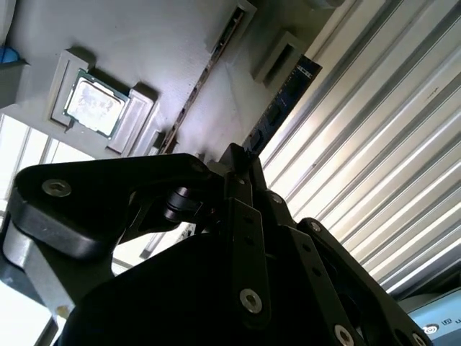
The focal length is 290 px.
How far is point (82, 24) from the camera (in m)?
0.181
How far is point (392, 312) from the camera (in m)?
0.082
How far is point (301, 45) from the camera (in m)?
0.184
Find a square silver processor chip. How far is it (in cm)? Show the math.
Pixel: (95, 106)
Endpoints: (71, 93), (119, 117)
Span in pixels = √((119 − 71)² + (117 − 93)²) = 54 px
Actual span ≈ 3.5 cm
Distance = focal length × actual span ÷ span in pixels = 290 × 3.5 ÷ 54 = 18.8 cm
